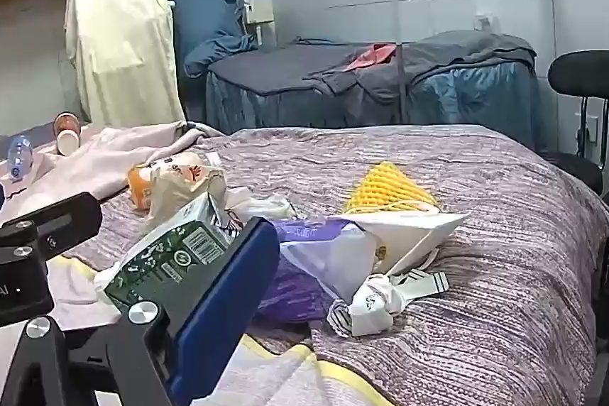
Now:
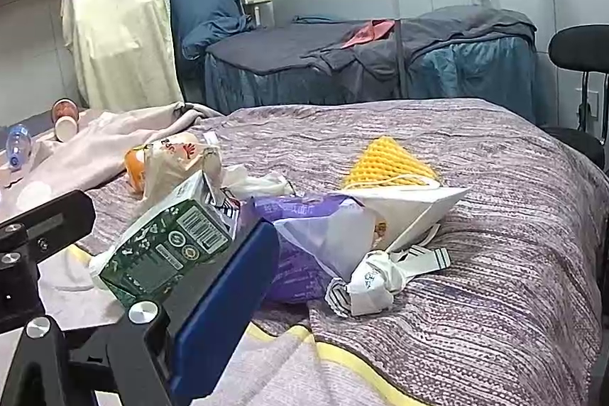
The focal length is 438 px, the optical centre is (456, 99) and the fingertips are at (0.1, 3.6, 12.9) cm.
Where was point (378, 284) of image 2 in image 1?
[378, 306]
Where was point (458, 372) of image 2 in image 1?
[454, 391]
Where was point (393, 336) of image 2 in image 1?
[392, 356]
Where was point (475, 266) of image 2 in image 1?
[473, 290]
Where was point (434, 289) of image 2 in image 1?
[432, 312]
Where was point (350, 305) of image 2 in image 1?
[352, 326]
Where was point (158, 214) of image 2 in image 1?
[164, 234]
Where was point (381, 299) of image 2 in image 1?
[381, 320]
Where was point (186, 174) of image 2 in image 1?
[192, 195]
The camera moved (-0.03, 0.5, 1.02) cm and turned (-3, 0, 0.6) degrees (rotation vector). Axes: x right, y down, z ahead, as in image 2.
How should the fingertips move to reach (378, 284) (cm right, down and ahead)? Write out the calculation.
Same point in image 1: (378, 306)
Lens distortion: too large to triangulate
Depth ≈ 23.2 cm
Right of the camera ≈ -4.5 cm
Down from the camera ≈ 10.6 cm
From the fingertips = (right, down, depth) - fingertips = (-4.5, 10.6, 23.2) - (0.1, 3.6, 12.9) = (-4.6, 7.0, 10.3) cm
Would closing now pinch that exact spot? no
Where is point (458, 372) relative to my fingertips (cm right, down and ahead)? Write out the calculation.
Same point in image 1: (454, 391)
Lens distortion: too large to triangulate
Depth ≈ 19.5 cm
Right of the camera ≈ 0.1 cm
Down from the camera ≈ 14.2 cm
From the fingertips = (right, down, depth) - fingertips = (0.1, 14.2, 19.5) - (0.1, 3.6, 12.9) = (0.0, 10.6, 6.6) cm
Would closing now pinch that exact spot? no
